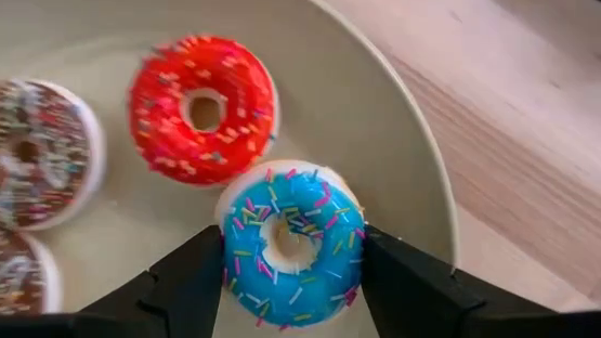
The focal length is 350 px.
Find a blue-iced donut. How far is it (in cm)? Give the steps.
Position in the image: (289, 215)
Endpoints: (283, 161), (302, 326)
Size in pixels = √((302 - 283)² + (326 - 161)²) = 166 px
Real size ≈ 4.3 cm
Distance = focal length × real size / size in pixels = 350 × 4.3 / 166 = 9.1 cm
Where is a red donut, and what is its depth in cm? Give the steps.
Position in the image: (205, 67)
Endpoints: (129, 110), (278, 110)
Size in pixels = 278 - 129 = 149 px
Real size ≈ 4.5 cm
Distance = focal length × real size / size in pixels = 350 × 4.5 / 149 = 10.6 cm
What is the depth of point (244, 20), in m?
0.114
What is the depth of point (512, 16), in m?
0.123
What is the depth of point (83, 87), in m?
0.119
